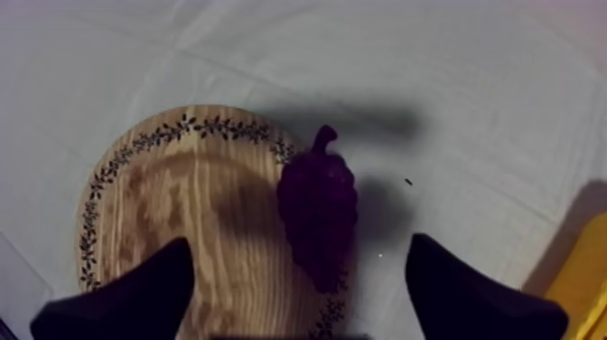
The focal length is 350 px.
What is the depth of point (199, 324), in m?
0.309
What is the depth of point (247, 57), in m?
0.339
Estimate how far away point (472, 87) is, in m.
0.318
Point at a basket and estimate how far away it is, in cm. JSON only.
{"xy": [588, 279], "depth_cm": 22.5}
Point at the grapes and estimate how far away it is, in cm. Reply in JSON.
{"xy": [317, 203], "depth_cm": 25.7}
